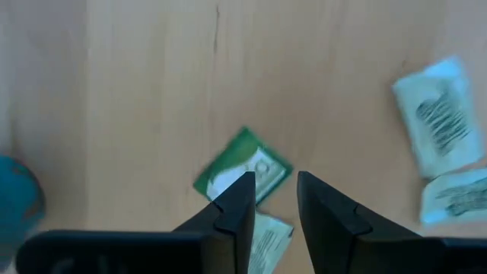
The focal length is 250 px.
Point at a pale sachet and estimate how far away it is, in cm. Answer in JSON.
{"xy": [431, 92], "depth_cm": 13.0}
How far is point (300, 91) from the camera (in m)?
0.136
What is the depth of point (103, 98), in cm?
14.3
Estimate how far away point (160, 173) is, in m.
0.151
